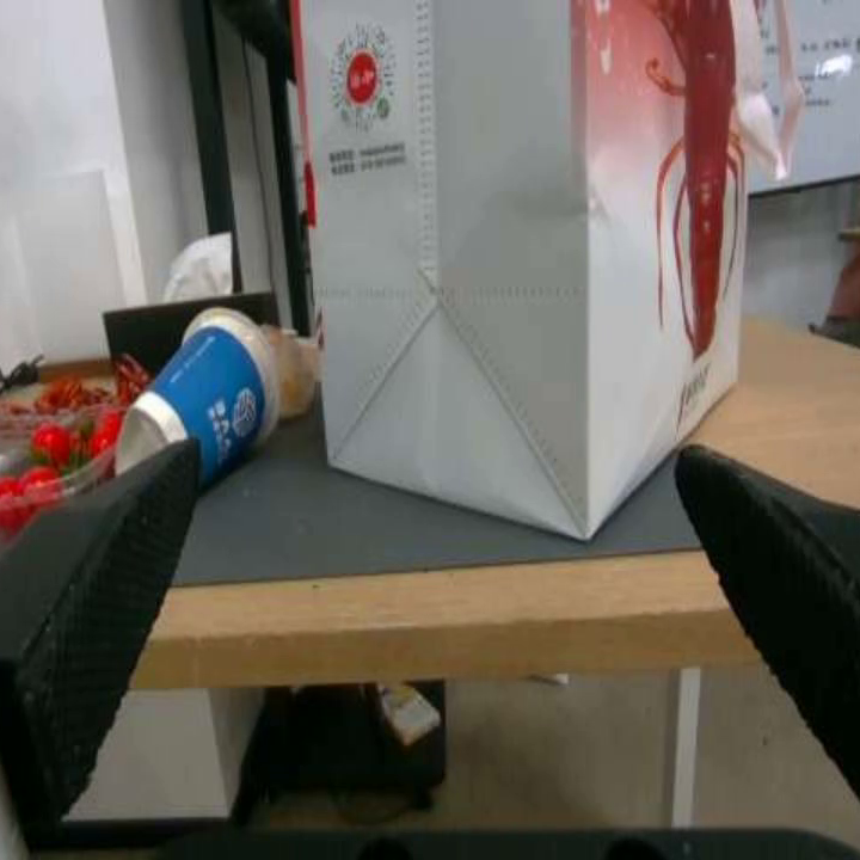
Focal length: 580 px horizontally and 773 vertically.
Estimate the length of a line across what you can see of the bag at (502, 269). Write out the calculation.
Actual span ≈ 28.6 cm
Edges: (313, 269), (742, 269)
Apparent span = 742 − 313 = 429 px
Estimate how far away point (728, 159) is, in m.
0.339
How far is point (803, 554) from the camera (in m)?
0.086
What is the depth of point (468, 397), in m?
0.303
